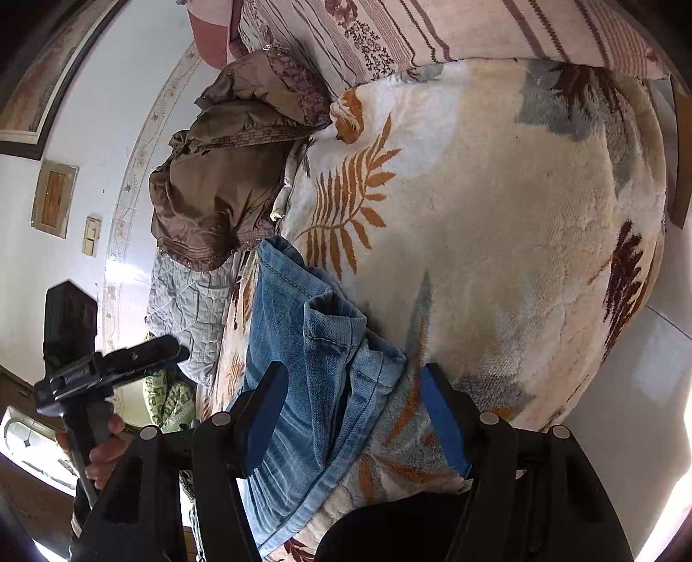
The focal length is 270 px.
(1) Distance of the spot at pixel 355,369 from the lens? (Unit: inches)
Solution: The camera is 5.4 in from the spot at pixel 355,369.
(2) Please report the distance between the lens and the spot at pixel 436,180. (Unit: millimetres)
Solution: Close to 134 mm.
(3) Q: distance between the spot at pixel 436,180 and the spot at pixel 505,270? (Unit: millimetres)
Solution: That's roughly 65 mm.
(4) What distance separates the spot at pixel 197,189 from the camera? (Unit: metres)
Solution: Approximately 0.427 m.
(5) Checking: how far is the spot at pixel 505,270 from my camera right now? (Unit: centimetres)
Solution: Depth: 10.3 cm.
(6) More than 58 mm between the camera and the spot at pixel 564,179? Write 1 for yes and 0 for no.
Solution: 1
